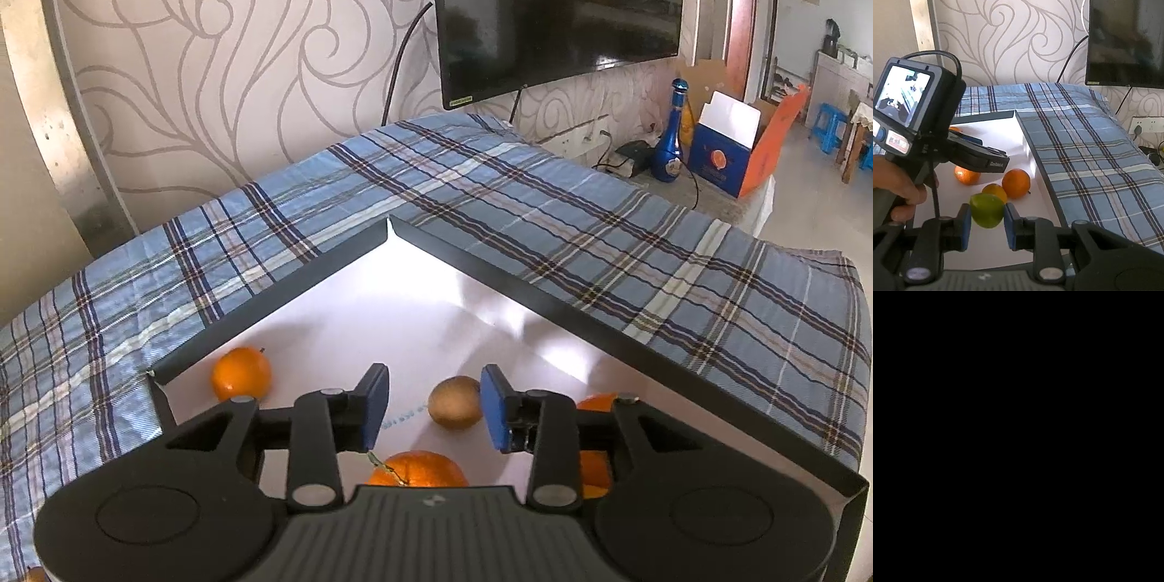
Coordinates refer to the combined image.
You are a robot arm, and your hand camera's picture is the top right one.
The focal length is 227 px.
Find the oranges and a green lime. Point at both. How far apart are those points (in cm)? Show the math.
Oranges: at (1015, 184), depth ≈ 29.3 cm
Green lime: at (987, 214), depth ≈ 13.9 cm
Difference in the image plane ≈ 3.9 cm
Depth difference = 29.3 − 13.9 = 15.4 cm
Distance = √(difference in the image plane² + depth difference²) = √(3.9² + 15.4²) = 15.9 cm
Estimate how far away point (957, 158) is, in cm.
20.9
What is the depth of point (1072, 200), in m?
0.30
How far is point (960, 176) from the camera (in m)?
0.33
